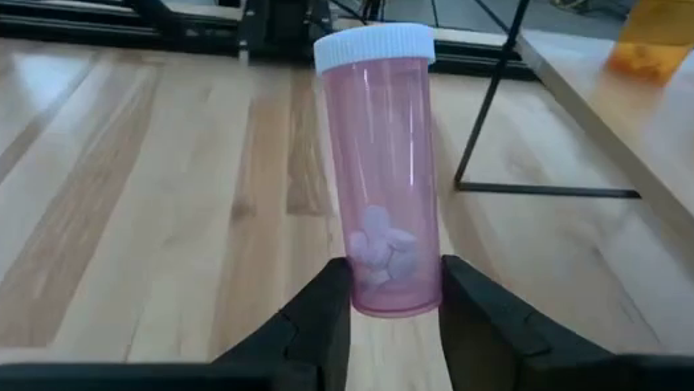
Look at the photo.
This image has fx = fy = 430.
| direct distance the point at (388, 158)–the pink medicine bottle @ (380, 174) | 0.004 meters. |
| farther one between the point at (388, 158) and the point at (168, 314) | The point at (168, 314). |
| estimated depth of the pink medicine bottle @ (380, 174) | 0.089 meters. |
